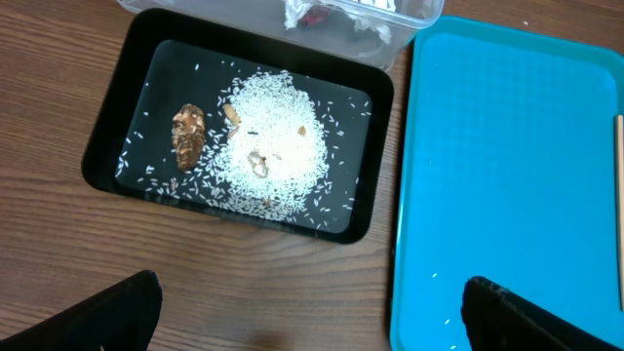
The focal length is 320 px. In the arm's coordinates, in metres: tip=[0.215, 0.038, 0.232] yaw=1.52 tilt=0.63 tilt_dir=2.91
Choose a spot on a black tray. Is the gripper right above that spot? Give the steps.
Black tray: pixel (118, 127)
Where the gripper would land: (280, 246)
Offset right in the picture ≈ -0.164 m
Offset up in the picture ≈ 0.115 m
Picture right, in the arm's axes = (cos(yaw), sin(yaw)) = (cos(1.52), sin(1.52)) = (0.051, 0.999)
Picture up, in the arm's axes = (-sin(yaw), cos(yaw)) = (-0.999, 0.051)
Move = offset right * picture right + offset up * picture up = -0.164 * (0.051, 0.999) + 0.115 * (-0.999, 0.051) = (-0.123, -0.158) m
Goal = tip + move = (0.215, 0.038) + (-0.123, -0.158) = (0.092, -0.120) m
Distance to move = sqrt((-0.123)^2 + (-0.158)^2) = 0.200 m
Lined up (within 0.02 m)? 0.200 >= 0.02, so no
